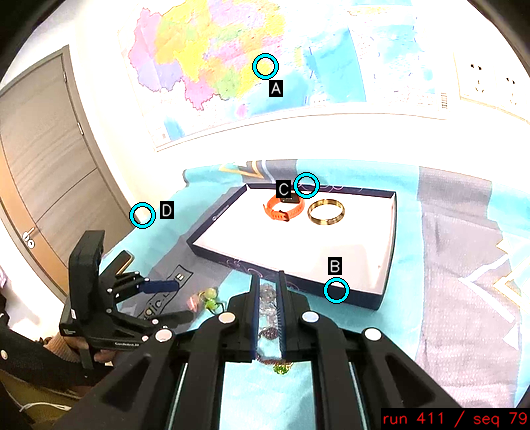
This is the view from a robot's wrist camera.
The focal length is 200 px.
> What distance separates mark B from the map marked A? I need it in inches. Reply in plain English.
16.1 inches or so.
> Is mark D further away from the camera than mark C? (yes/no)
Yes.
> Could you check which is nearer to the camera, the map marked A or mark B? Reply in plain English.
Pretty sure it's mark B.
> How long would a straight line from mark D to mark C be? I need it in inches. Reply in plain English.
The distance is about 56.7 inches.
